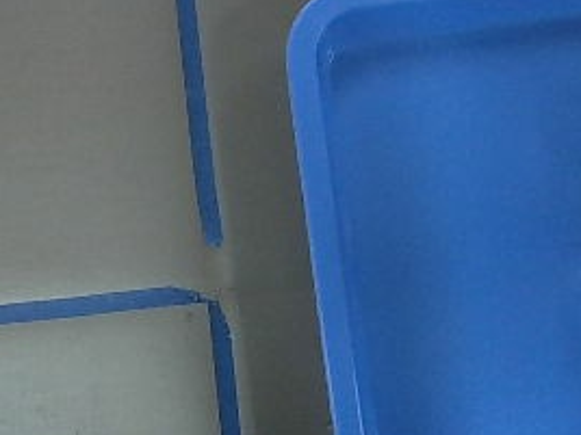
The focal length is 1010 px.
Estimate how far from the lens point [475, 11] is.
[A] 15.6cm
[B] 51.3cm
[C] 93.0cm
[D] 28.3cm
[B]
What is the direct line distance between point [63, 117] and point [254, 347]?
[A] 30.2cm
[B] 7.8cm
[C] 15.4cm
[C]
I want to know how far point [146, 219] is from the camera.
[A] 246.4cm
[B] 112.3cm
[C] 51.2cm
[C]
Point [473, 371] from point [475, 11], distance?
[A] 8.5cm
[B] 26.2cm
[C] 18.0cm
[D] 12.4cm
[C]
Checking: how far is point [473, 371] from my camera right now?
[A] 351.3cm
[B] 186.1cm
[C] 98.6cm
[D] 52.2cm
[D]
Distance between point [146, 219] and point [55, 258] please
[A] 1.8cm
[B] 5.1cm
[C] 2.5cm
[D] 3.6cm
[B]
